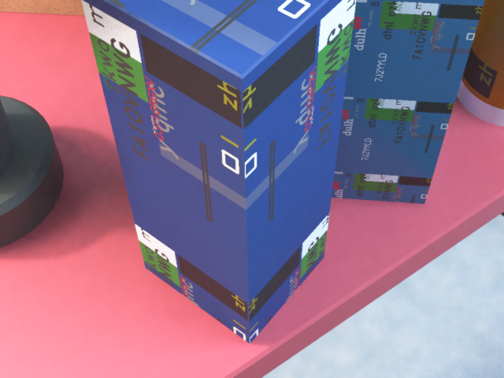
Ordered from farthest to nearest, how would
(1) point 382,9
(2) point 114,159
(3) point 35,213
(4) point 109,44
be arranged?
1. (2) point 114,159
2. (3) point 35,213
3. (1) point 382,9
4. (4) point 109,44

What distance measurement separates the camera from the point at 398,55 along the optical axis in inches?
14.26

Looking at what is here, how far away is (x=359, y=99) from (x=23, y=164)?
0.625ft

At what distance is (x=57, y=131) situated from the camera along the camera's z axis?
0.493 metres

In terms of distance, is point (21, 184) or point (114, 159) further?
point (114, 159)

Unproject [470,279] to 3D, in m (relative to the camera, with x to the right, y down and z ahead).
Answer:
(0.420, 0.175, 1.477)

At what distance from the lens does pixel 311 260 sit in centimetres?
41.6

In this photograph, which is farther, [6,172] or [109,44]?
[6,172]

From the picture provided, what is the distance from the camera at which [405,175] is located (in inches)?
17.11

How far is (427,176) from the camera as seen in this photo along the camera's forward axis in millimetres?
433

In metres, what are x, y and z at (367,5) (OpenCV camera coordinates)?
(0.051, -0.081, 0.340)

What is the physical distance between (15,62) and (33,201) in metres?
0.143

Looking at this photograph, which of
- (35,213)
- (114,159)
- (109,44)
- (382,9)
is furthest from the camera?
(114,159)

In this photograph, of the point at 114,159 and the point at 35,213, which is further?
the point at 114,159

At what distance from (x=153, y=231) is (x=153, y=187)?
4.3 cm

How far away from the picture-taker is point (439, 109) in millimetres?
389

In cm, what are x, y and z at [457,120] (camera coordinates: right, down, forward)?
(13.2, -4.4, 49.5)

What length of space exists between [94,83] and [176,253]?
0.594ft

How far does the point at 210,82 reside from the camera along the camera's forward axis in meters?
0.258

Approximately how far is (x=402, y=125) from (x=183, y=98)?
0.530 feet

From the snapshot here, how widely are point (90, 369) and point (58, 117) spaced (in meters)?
0.179

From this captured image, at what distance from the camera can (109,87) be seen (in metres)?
0.310

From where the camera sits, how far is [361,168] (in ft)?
1.422
